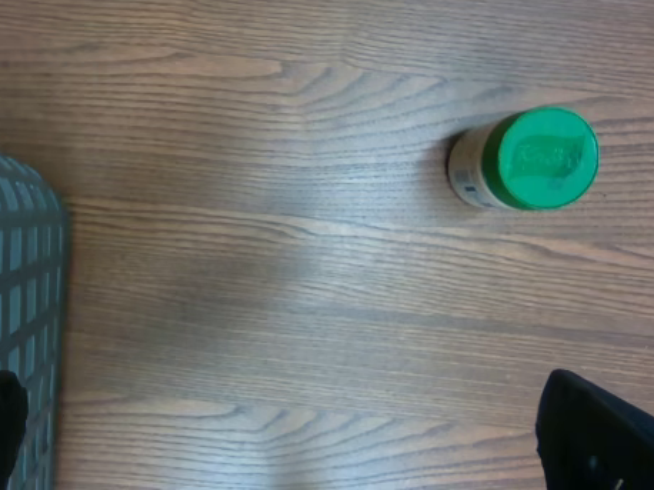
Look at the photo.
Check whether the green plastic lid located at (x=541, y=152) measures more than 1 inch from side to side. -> Yes
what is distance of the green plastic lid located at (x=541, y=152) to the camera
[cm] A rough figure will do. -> 29
